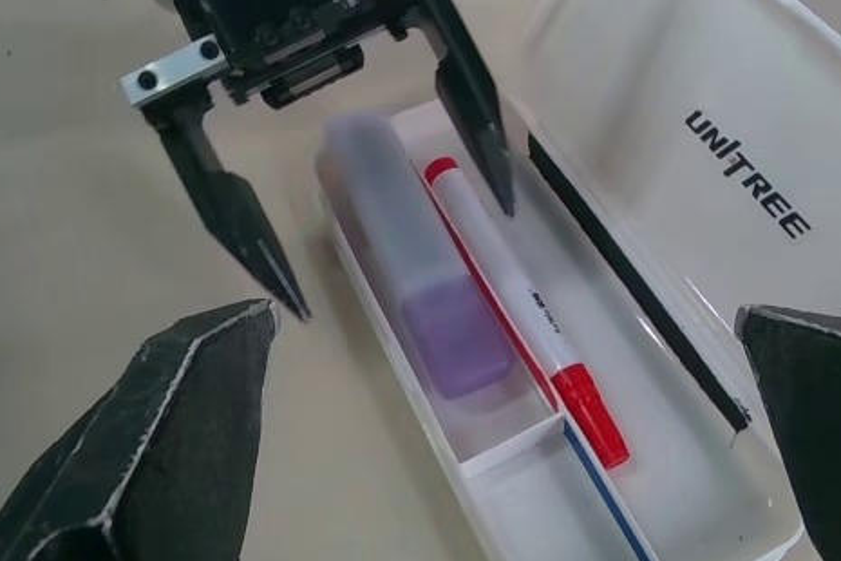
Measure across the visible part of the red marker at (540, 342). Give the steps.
Actual size ≈ 12.3 cm
Edges: (430, 165), (617, 464)
Size in pixels = √((617 - 430)² + (464 - 165)²) = 353 px
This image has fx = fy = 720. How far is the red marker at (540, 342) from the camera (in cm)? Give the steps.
Depth = focal length · actual size / size in pixels = 720 · 12.3 / 353 = 25.1 cm
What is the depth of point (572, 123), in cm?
26.6
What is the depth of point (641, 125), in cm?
24.2
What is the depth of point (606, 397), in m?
0.227
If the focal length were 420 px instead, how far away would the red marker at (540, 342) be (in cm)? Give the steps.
Depth = focal length · actual size / size in pixels = 420 · 12.3 / 353 = 14.6 cm
